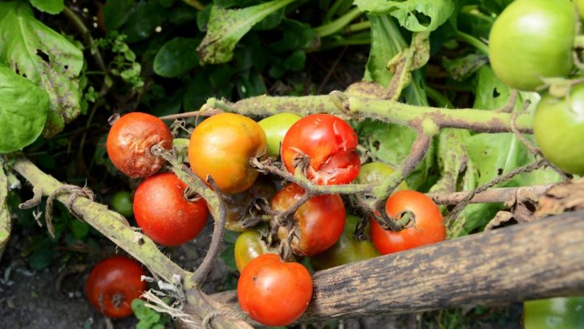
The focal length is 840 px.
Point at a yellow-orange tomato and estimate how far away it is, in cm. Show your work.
Location: (227, 151)
Opposite edges: (226, 192), (228, 113)
Size in pixels = √((228 − 226)² + (192 − 113)²) = 79 px
Physical size ≈ 5.3 cm
Depth = focal length × physical size / size in pixels = 840 × 5.3 / 79 = 56.4 cm
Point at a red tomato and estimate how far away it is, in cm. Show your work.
Location: (323, 148)
Opposite edges: (289, 129), (359, 169)
Size in pixels = √((359 − 289)² + (169 − 129)²) = 81 px
Physical size ≈ 5.2 cm
Depth = focal length × physical size / size in pixels = 840 × 5.2 / 81 = 53.9 cm
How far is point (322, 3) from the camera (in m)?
0.822
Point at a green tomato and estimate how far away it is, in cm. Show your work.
Location: (346, 249)
Opposite edges: (313, 266), (368, 232)
Size in pixels = √((368 − 313)² + (266 − 232)²) = 65 px
Physical size ≈ 4.7 cm
Depth = focal length × physical size / size in pixels = 840 × 4.7 / 65 = 60.7 cm
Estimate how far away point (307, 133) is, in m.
0.543
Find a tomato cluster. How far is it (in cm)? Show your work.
Location: (261, 200)
Opposite edges: (112, 159), (442, 238)
Size in pixels = √((442 − 112)² + (238 − 159)²) = 339 px
Physical size ≈ 22.9 cm
Depth = focal length × physical size / size in pixels = 840 × 22.9 / 339 = 56.7 cm
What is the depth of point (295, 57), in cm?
79.4
